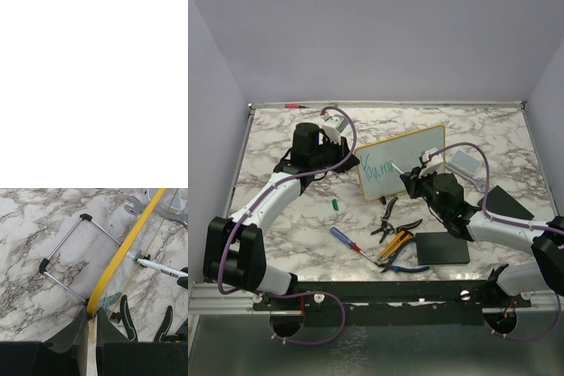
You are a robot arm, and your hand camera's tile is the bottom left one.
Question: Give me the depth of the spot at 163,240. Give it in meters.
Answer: Somewhere near 0.425 meters.

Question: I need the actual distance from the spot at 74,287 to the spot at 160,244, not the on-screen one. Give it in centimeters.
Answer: It comes to 24.1 centimeters.

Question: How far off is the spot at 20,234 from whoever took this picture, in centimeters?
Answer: It's about 31.0 centimeters away.

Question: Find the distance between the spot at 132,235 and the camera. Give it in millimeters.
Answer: Roughly 122 millimeters.

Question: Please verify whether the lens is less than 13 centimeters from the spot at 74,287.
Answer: No.

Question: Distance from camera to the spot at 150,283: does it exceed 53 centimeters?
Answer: No.

